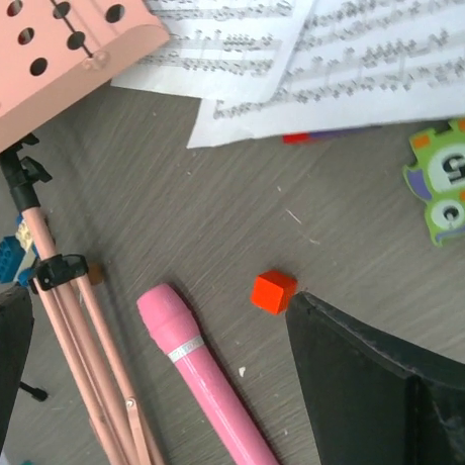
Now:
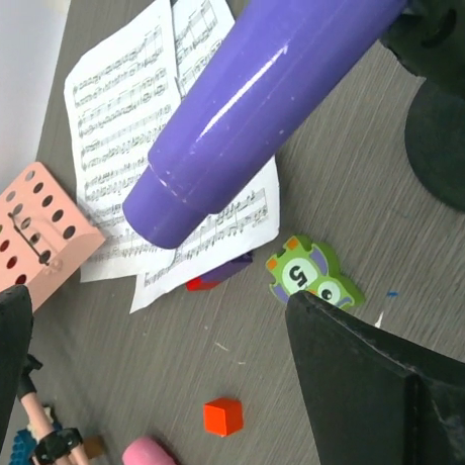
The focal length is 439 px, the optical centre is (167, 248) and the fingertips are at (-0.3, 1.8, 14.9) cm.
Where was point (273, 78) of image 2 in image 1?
out of view
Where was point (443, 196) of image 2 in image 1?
out of view
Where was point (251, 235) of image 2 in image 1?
[424, 97]
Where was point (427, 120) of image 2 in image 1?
out of view
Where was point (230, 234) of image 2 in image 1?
[386, 85]
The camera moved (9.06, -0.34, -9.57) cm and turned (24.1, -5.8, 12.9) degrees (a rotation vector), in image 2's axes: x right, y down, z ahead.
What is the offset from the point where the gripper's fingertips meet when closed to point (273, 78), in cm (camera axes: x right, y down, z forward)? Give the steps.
Same point in image 1: out of view, so can't triangulate
Estimated depth ≈ 10.8 cm
Right of the camera = (x - centre x) * depth / focal length = (273 - 167) * 10.8 / 439 = 2.6 cm
Down from the camera = (y - centre y) * depth / focal length = (78 - 248) * 10.8 / 439 = -4.2 cm
From the fingertips = (right, down, depth) - fingertips = (2.6, -4.2, 10.8) - (-0.3, 1.8, 14.9) = (2.9, -6.0, -4.1) cm
Between the fingers? no
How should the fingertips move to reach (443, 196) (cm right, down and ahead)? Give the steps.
Same point in image 1: out of view, so can't triangulate
Estimated depth ≈ 26.9 cm
Right of the camera ≈ 17.1 cm
Down from the camera ≈ -3.2 cm
From the fingertips = (right, down, depth) - fingertips = (17.1, -3.2, 26.9) - (-0.3, 1.8, 14.9) = (17.4, -5.0, 12.0) cm
Between the fingers? no
